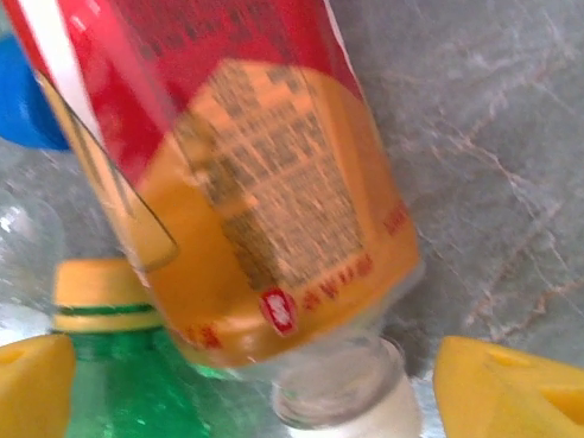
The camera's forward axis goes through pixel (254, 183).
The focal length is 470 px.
Describe the yellow-capped green bottle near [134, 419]'s position with the gripper's fingertips as the reference point: three values x, y, z in centimetres, camera axes x forward, y right, z down.
Answer: (2.7, -3.2, 2.7)
